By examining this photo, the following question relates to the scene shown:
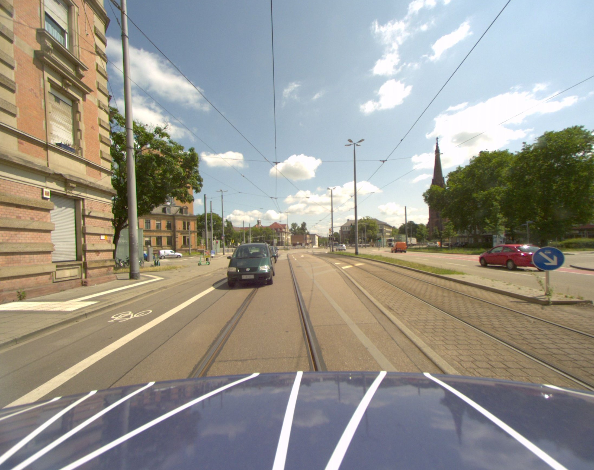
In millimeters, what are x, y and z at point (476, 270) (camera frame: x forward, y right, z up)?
(13633, 10131, -1997)

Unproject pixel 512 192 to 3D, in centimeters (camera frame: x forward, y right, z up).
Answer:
(4214, 3692, 723)

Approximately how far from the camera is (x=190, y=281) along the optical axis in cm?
1235

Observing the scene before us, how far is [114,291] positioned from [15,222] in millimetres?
3391

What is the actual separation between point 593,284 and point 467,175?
51659 millimetres

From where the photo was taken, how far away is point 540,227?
128 ft

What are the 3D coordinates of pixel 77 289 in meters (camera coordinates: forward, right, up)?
(9.20, -8.14, -2.06)

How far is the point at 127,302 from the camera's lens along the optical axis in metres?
7.59

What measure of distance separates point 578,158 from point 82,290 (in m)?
55.9

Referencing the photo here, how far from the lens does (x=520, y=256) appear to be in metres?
12.9

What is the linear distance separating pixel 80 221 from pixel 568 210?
56841mm

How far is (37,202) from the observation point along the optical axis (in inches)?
311

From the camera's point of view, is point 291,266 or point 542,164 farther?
point 542,164

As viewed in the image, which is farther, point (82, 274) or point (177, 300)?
point (82, 274)

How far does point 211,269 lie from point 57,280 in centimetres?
1004

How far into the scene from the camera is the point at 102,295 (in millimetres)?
8394

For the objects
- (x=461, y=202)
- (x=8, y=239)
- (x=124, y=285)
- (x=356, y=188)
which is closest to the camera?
(x=8, y=239)

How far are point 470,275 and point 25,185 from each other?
16063 mm

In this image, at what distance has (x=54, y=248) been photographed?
28.4 feet

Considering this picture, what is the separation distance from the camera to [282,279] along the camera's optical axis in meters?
11.9

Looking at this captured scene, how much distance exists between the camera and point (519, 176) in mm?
40786

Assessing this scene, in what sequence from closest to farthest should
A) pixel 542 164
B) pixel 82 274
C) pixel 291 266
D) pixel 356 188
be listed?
pixel 82 274 → pixel 291 266 → pixel 356 188 → pixel 542 164

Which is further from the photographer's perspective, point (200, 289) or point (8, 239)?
point (200, 289)
